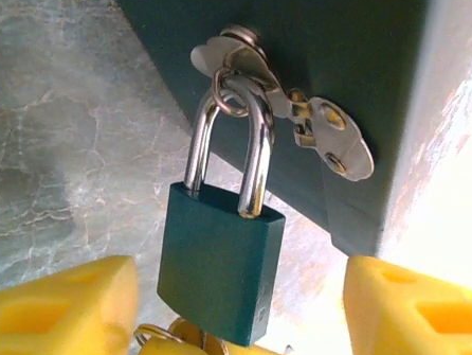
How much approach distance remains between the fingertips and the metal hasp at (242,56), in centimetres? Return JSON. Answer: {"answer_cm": 0.5}
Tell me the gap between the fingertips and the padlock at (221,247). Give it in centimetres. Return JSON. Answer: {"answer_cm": 1.6}
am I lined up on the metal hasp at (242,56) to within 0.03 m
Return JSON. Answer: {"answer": false}
